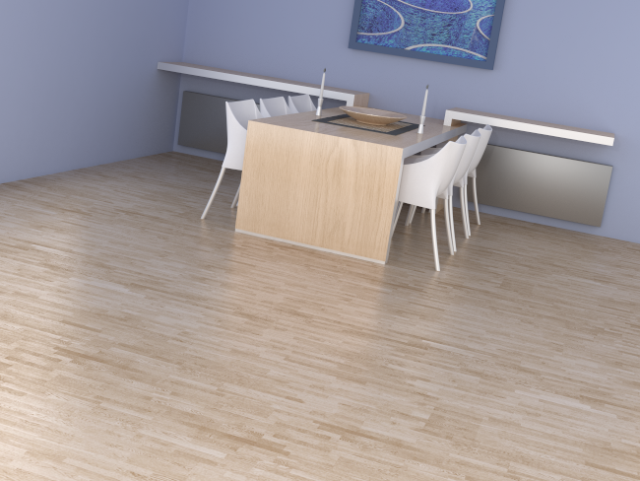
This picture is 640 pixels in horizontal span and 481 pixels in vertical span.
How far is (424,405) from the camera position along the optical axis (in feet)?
11.1

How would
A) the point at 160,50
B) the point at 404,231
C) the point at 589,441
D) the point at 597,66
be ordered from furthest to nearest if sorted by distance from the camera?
the point at 160,50
the point at 597,66
the point at 404,231
the point at 589,441

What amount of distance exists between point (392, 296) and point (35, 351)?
6.53 ft

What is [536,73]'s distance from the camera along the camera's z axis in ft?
23.1

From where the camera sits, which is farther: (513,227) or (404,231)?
(513,227)

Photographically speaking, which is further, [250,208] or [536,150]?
[536,150]

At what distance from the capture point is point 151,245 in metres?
5.00

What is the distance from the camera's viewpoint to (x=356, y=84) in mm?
7556

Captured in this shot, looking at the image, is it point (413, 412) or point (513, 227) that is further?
point (513, 227)

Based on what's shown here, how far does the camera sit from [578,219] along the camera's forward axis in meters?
7.09

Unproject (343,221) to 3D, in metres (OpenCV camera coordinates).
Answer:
(0.14, -0.12, 5.35)

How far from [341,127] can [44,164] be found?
2.26m

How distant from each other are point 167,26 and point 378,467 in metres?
5.67

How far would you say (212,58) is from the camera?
313 inches

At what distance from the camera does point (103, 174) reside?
6.74 m

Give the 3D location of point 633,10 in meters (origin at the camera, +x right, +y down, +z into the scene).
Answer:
(2.45, -1.80, 6.73)

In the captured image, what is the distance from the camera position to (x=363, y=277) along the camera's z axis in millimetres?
4981

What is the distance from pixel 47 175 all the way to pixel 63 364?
3.43 m

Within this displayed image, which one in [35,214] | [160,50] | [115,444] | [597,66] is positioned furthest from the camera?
[160,50]

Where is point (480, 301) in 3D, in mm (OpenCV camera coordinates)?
(892, 334, 4848)

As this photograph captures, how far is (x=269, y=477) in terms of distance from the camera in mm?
2706

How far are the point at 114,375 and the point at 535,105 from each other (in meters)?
4.87

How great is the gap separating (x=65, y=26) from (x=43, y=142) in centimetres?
85
